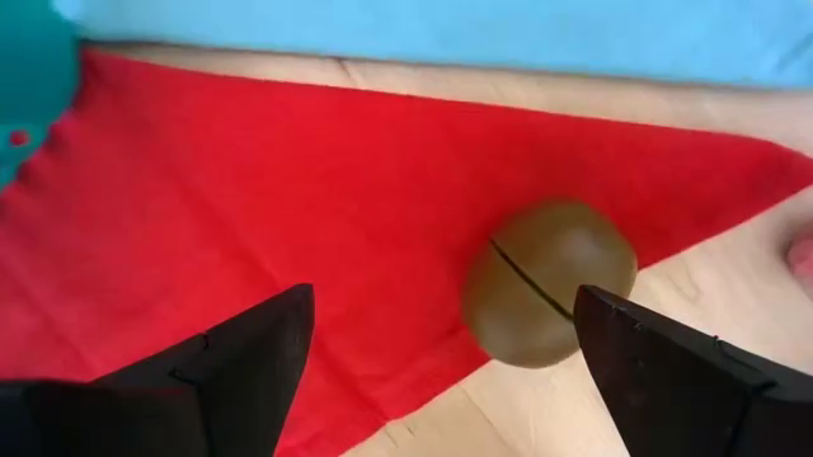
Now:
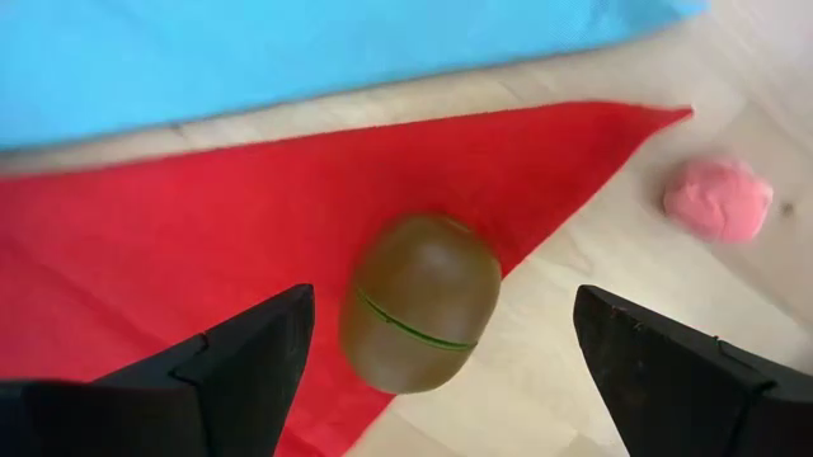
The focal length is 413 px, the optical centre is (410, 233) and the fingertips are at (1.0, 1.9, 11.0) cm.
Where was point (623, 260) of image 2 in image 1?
[730, 298]
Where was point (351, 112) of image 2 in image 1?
[516, 91]
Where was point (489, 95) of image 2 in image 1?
[656, 109]
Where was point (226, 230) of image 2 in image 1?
[365, 172]
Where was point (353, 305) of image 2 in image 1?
[485, 268]
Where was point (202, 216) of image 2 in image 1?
[344, 153]
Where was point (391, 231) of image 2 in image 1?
[546, 210]
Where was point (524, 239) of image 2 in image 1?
[647, 251]
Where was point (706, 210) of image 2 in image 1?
out of view
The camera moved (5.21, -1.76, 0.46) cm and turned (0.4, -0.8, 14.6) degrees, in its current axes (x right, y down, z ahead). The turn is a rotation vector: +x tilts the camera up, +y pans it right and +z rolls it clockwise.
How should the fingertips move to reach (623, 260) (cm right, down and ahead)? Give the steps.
In image 1: (730, 298)
Lens distortion: small
With the camera's turn undone = (730, 298) rotated by (-0.4, 0.8, -14.6) degrees = (746, 217)
Shift in x = 746 − 623 = 123 px
Pixels from centre = 746 − 410 = 336 px
Depth = (focal length × move right − pixels from centre × move ahead) / shift = (413 × 5.21 − 336 × 0.46) / 123 = (2151.73 − 154.56) / 123 = 1997.17 / 123 = 16.2 cm
Right of the camera = (x − centre x) × depth / focal length = (623 − 410) × 16.2 / 413 = 8.4 cm
Down from the camera = (y − centre y) × depth / focal length = (260 − 233) × 16.2 / 413 = 1.1 cm
Offset = (right, down, depth) − fingertips = (8.4, 1.1, 16.2) − (1.0, 1.9, 11.0) = (7.4, -0.8, 5.2) cm
Between the fingers? no
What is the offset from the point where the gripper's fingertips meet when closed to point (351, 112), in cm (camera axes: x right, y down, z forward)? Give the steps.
In image 1: (516, 91)
Lens distortion: small
With the camera's turn undone = (516, 91) rotated by (-0.4, 0.8, -14.6) degrees = (483, 71)
Shift in x = 483 − 351 = 132 px
Pixels from centre = 483 − 410 = 73 px
Depth = (focal length × move right − pixels from centre × move ahead) / shift = (413 × 5.21 − 73 × 0.46) / 132 = (2151.73 − 33.58) / 132 = 2118.15 / 132 = 16.0 cm
Right of the camera = (x − centre x) × depth / focal length = (351 − 410) × 16.0 / 413 = -2.3 cm
Down from the camera = (y − centre y) × depth / focal length = (112 − 233) × 16.0 / 413 = -4.7 cm
Offset = (right, down, depth) − fingertips = (-2.3, -4.7, 16.0) − (1.0, 1.9, 11.0) = (-3.3, -6.6, 5.0) cm
Between the fingers? no
